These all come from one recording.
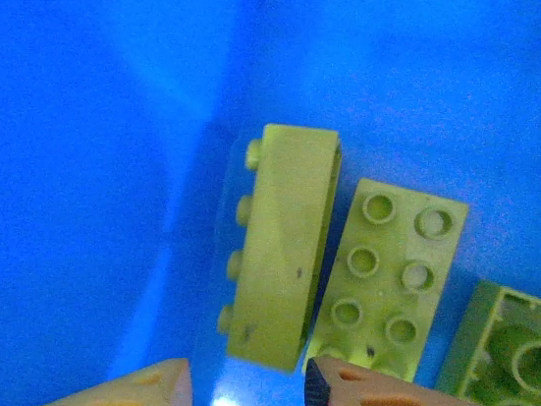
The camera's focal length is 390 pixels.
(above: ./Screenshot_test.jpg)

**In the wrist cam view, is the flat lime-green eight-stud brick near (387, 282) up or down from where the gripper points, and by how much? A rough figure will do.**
Up by 1 cm

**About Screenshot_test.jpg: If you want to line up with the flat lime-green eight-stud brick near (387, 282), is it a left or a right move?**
Right

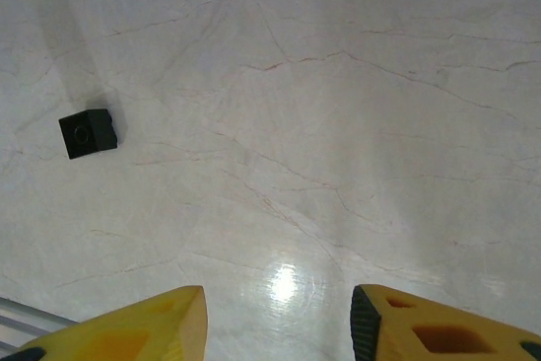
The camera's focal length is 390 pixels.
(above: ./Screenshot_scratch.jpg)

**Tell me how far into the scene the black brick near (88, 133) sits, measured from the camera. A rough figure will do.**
28 cm

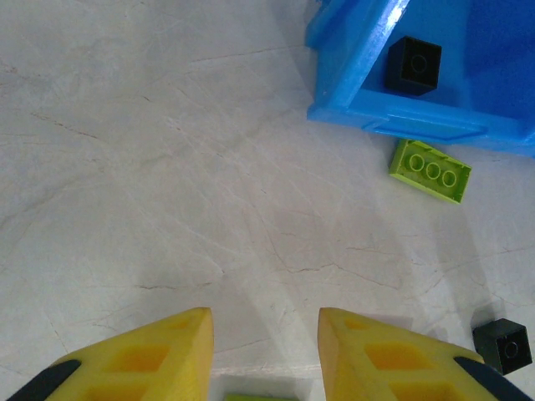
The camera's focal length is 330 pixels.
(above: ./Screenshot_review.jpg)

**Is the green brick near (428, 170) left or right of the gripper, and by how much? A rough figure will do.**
Right by 13 cm

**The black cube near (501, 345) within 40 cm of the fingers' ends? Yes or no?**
Yes

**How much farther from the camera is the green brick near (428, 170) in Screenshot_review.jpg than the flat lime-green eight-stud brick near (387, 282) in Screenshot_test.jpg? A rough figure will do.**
14 cm

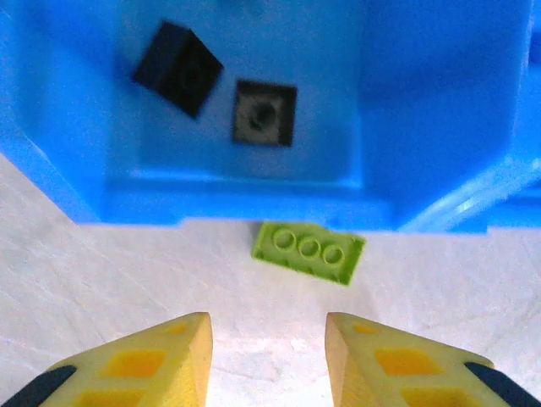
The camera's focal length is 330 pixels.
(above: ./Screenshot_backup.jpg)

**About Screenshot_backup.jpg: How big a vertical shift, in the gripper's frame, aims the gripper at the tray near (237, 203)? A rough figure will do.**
Up by 1 cm

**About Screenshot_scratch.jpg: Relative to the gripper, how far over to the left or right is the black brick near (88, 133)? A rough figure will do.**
Left by 14 cm

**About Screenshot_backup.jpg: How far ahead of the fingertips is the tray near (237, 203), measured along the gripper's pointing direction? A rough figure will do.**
6 cm

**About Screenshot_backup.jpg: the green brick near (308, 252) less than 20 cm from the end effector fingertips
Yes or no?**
Yes

